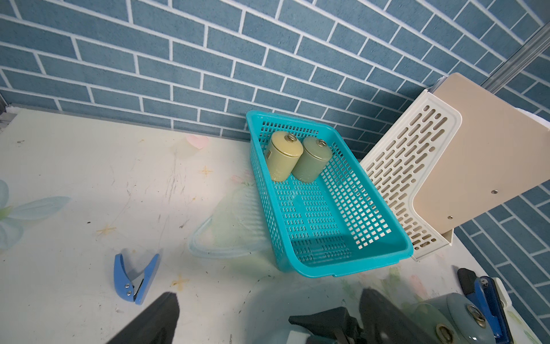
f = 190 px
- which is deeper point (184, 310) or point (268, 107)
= point (268, 107)
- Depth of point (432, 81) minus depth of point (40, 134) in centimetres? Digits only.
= 20.0
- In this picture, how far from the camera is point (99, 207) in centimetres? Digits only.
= 31.1
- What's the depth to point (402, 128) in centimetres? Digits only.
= 41.0
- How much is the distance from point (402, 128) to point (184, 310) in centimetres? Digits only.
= 50.6
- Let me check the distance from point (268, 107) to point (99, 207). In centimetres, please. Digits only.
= 40.9
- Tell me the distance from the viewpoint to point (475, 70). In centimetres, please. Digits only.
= 54.9
